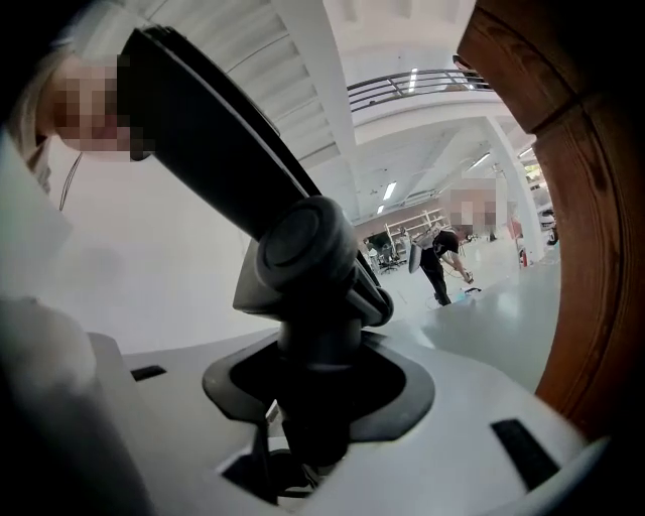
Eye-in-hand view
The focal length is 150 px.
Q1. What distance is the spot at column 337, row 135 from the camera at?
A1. Looks like 1.57 meters.

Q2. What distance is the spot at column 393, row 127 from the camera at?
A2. Looks like 1.55 meters.

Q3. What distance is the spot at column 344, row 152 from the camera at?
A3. Looks like 1.84 meters.

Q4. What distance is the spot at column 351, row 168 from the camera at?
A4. Looks like 2.54 meters.

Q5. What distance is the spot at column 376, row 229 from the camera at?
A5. Looks like 5.71 meters.

